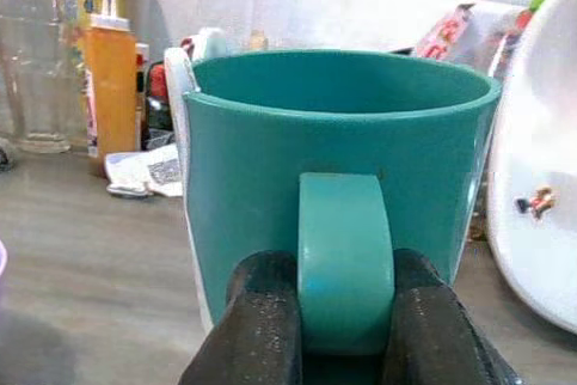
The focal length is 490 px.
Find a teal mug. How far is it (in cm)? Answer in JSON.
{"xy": [341, 159], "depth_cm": 9.1}
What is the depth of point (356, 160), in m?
0.09
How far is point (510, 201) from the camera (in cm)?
36.5
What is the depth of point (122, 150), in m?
0.55
